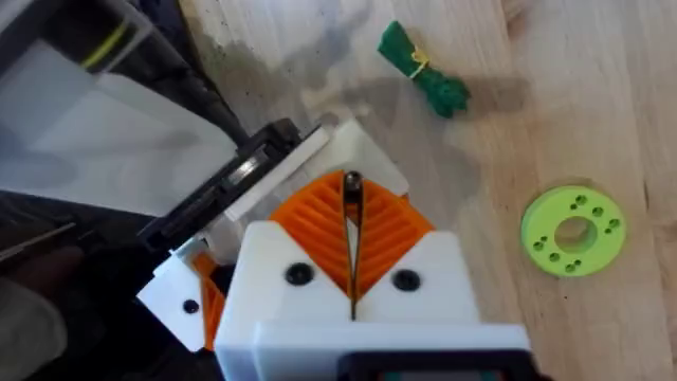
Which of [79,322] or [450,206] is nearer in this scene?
[450,206]

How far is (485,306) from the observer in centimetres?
41.8

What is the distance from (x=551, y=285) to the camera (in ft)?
1.32

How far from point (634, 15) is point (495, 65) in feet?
0.40

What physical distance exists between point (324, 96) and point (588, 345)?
38.4cm

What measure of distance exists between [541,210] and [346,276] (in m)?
0.29

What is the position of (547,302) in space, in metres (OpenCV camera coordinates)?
(0.215, 0.123, 0.408)

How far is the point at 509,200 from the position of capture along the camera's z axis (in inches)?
15.34

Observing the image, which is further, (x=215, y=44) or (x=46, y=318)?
(x=46, y=318)

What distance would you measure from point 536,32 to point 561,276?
24.4cm

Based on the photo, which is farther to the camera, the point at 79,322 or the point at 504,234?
the point at 79,322

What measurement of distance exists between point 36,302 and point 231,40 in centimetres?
106.7

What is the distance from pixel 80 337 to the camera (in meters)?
1.38

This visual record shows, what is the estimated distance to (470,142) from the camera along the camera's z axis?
382 mm

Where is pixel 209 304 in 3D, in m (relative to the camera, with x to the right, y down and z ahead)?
(-0.084, 0.075, 0.245)

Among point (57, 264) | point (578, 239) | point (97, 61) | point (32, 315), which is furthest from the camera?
point (57, 264)

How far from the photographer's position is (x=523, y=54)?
14.12 inches

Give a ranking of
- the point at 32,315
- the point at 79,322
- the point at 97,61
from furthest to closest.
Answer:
the point at 79,322 > the point at 32,315 > the point at 97,61

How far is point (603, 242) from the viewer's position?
367 mm

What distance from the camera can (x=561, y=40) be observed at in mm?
352

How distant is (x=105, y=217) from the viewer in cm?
141.3

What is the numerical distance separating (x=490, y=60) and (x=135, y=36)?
0.32m

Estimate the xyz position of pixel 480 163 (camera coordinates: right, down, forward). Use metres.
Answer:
(0.137, -0.022, 0.385)
